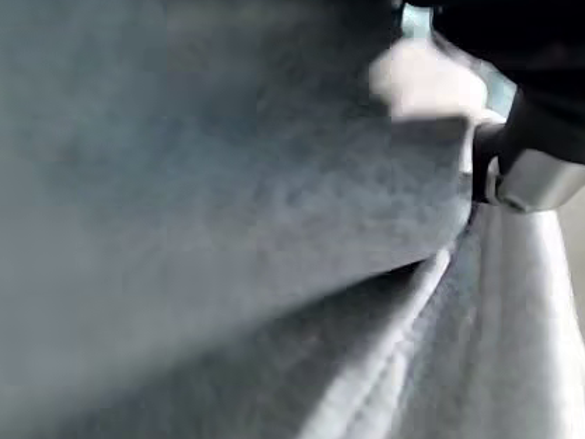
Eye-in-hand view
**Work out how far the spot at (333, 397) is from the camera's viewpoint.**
about 0.086 metres

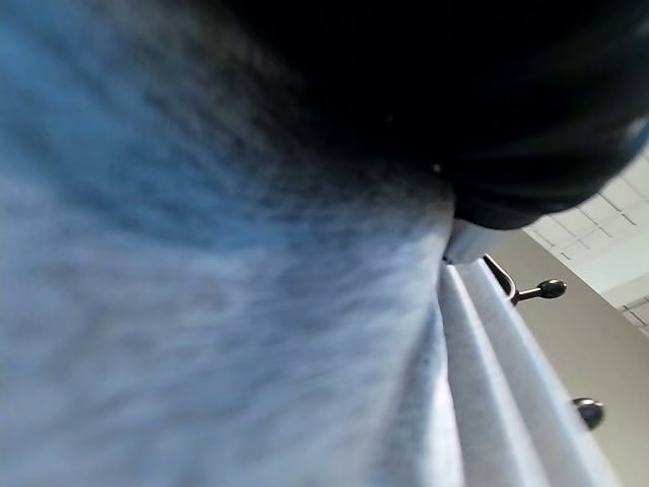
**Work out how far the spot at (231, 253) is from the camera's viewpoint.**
about 0.066 metres

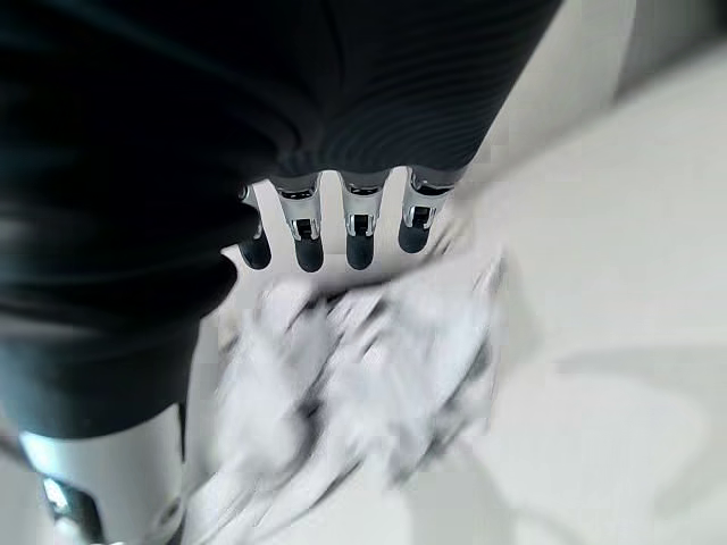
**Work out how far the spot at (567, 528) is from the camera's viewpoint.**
about 0.295 metres

